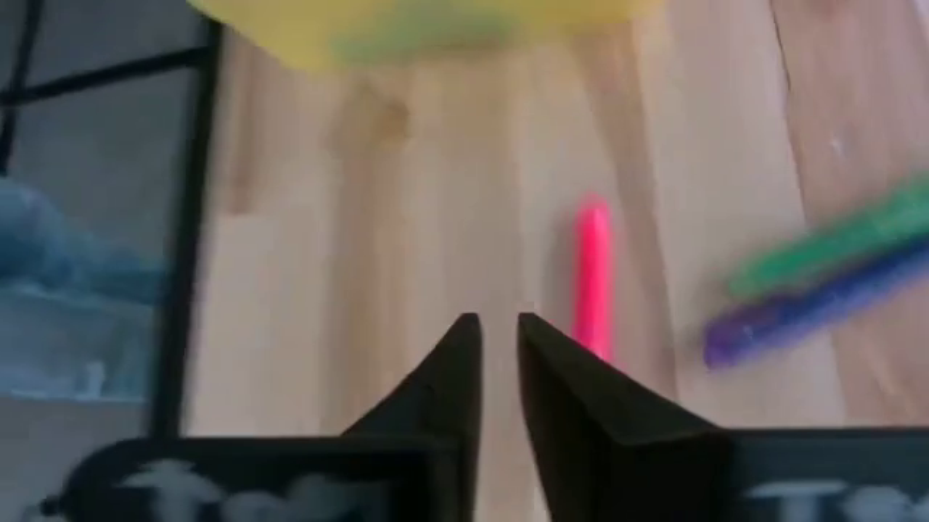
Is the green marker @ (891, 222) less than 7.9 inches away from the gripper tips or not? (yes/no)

yes

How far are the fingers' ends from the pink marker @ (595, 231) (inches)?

2.8

